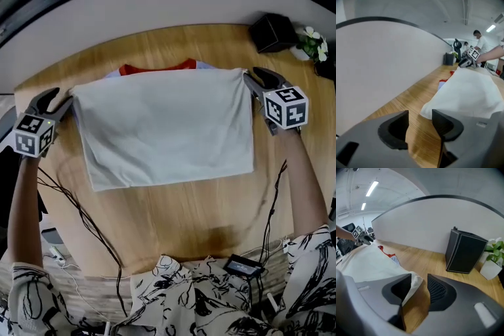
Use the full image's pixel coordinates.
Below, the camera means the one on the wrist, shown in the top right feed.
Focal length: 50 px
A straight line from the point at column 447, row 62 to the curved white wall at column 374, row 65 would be 23.0in long.
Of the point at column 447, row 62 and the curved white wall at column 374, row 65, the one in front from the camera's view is the curved white wall at column 374, row 65.
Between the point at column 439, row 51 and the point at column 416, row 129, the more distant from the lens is the point at column 439, row 51.
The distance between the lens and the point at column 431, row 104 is 5.1in.
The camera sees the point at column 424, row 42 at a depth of 8.3in.
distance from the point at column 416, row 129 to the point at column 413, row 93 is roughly 4.5in
